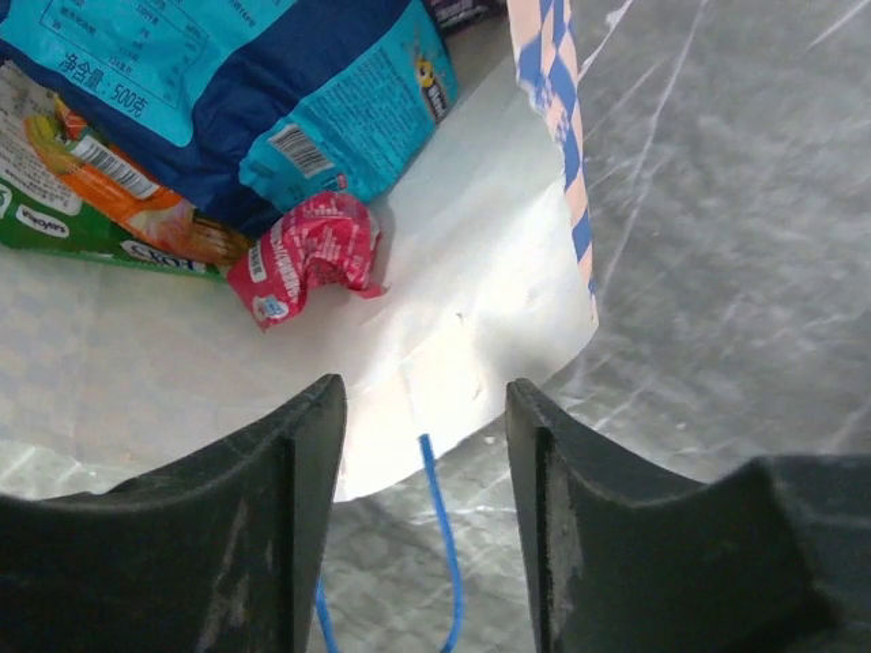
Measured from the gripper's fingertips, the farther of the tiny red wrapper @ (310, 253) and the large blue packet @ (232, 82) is the large blue packet.
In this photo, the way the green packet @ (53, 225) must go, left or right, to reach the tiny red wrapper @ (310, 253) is right.
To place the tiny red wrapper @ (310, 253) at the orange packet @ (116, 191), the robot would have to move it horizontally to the left in the image.
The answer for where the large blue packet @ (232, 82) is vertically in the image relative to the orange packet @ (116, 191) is up.
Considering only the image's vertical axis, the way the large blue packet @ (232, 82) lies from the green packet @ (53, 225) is up.
